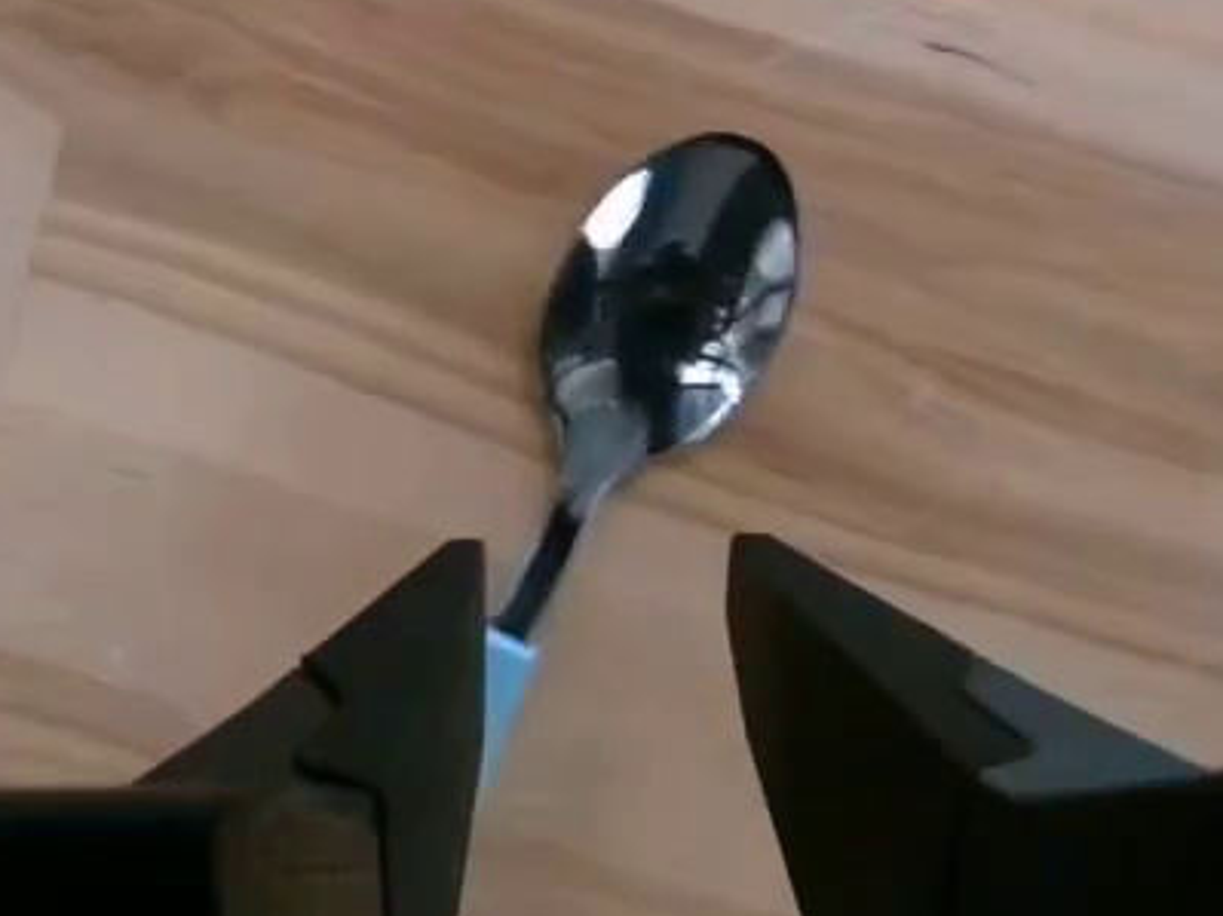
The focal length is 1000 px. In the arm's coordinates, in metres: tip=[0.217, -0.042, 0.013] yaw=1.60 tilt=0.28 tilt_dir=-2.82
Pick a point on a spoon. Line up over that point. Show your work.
Spoon: at (672, 289)
Going straight down, the gripper lands at: (611, 521)
Gap right in the image: about 0.007 m
Gap up in the image: about 0.032 m
Image right, in the arm's axes = (cos(yaw), sin(yaw)) = (cos(1.60), sin(1.60)) = (-0.029, 1.000)
Image up, in the arm's axes = (-sin(yaw), cos(yaw)) = (-1.000, -0.029)
Move = gap right * image right + gap up * image up = 0.007 * (-0.029, 1.000) + 0.032 * (-1.000, -0.029) = (-0.032, 0.006) m
Target = tip + move = (0.217, -0.042) + (-0.032, 0.006) = (0.185, -0.036) m
Distance to move = sqrt((-0.032)^2 + 0.006^2) = 0.033 m
Lined up to begin with (within 0.02 m)? 0.033 >= 0.02, so no
